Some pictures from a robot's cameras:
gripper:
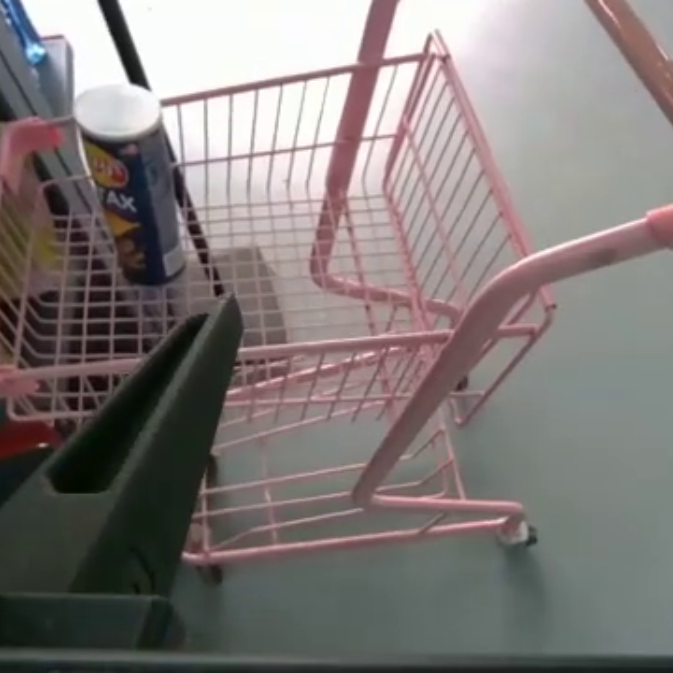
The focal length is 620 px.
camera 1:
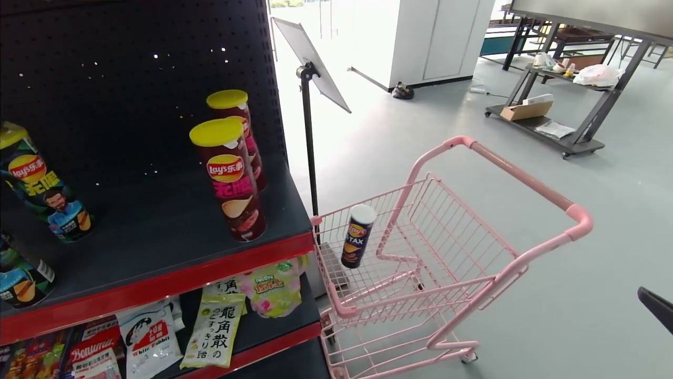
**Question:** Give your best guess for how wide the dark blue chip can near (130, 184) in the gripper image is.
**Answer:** About 6.5 cm across.

